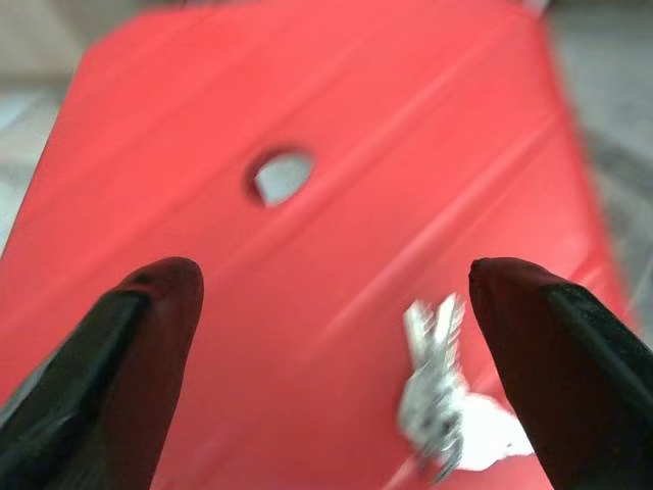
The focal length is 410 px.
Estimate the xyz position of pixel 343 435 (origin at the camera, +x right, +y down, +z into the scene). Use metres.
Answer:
(0.006, 0.059, 0.125)

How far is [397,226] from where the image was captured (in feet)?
0.51

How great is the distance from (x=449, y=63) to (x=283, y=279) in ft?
0.42

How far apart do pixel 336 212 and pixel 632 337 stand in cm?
11.2

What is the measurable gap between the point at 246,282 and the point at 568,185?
12.7cm

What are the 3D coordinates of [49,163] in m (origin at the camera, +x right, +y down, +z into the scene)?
(-0.137, -0.039, 0.204)

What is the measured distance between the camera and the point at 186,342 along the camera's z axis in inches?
3.48

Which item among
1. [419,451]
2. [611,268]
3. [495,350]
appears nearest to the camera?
[495,350]

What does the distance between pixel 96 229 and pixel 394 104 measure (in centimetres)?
14.2

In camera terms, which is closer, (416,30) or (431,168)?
(431,168)

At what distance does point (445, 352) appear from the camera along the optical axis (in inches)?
5.08

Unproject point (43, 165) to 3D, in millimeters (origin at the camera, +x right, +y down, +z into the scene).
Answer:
(-140, -38, 204)

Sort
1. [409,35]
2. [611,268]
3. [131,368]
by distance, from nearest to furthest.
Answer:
[131,368] → [611,268] → [409,35]

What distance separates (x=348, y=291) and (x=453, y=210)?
51 mm

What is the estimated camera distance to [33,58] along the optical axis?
33.49 inches

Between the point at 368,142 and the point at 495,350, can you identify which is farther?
the point at 368,142

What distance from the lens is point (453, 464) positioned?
113 mm

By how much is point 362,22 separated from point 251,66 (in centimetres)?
6.2

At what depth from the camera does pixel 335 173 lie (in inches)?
6.80

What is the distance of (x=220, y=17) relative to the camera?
0.765 feet

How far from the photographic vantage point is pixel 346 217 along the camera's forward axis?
16.2cm

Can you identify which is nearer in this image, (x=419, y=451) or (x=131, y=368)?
(x=131, y=368)

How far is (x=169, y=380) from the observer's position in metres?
0.08
